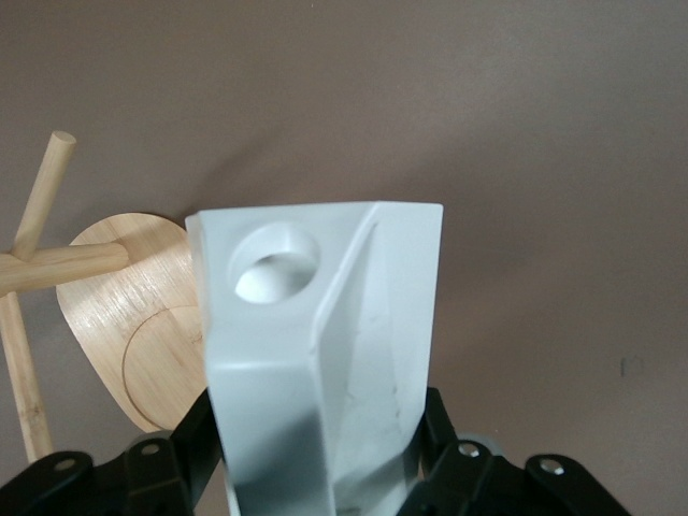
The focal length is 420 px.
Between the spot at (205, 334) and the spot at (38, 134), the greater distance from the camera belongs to the spot at (38, 134).
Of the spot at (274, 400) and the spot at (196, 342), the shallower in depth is the spot at (274, 400).
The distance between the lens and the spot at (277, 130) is 14.5 inches.
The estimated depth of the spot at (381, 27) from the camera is 14.6 inches.
